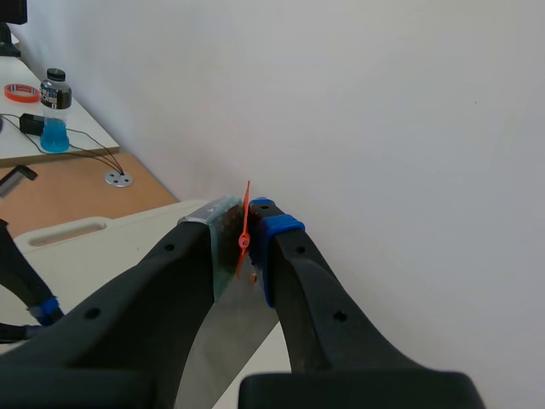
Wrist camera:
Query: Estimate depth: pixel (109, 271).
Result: 45.6 cm
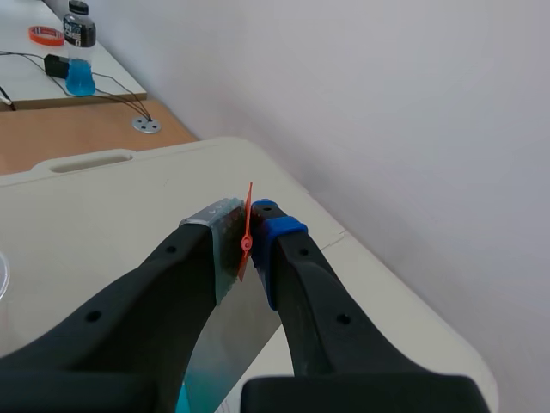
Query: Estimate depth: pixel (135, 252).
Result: 37.2 cm
